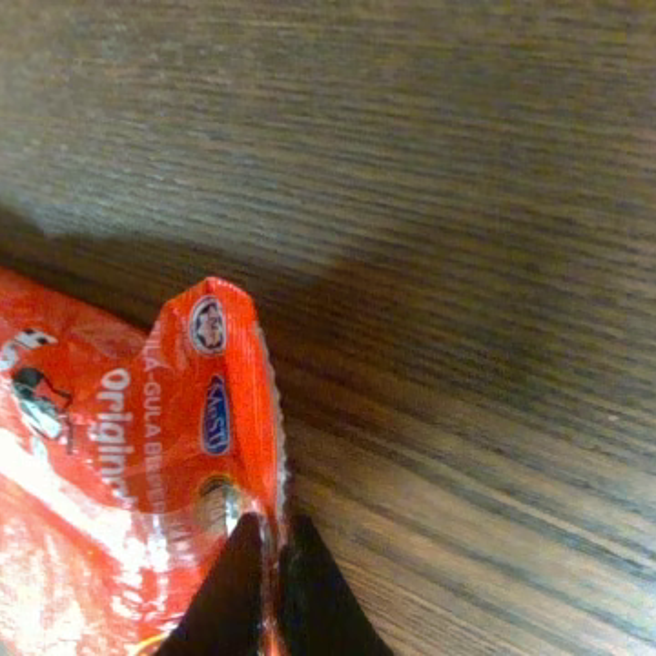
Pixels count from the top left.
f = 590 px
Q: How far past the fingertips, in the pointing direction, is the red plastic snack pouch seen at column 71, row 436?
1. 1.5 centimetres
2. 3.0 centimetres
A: 1. 1.5 centimetres
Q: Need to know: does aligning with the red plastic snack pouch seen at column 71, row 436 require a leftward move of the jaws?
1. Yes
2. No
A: 1. Yes
